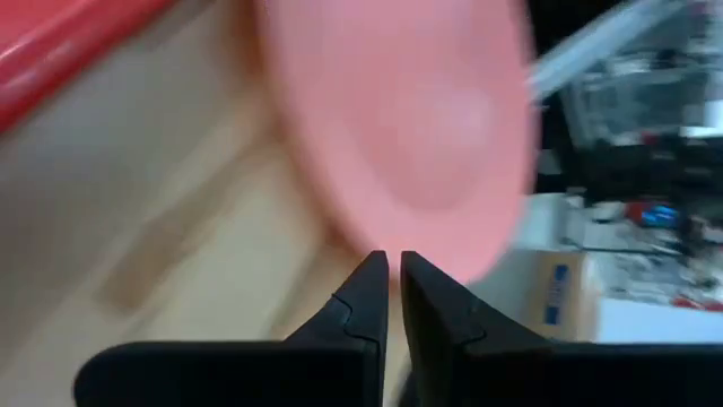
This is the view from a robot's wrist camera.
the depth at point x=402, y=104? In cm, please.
19.4

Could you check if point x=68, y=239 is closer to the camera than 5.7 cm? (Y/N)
N

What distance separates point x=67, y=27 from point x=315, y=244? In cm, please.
10.6

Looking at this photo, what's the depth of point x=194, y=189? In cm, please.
12.1

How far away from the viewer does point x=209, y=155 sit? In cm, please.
12.5

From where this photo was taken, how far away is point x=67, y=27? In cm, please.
8.1

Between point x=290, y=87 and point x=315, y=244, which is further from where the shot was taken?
point x=315, y=244

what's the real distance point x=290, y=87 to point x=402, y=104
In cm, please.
7.5

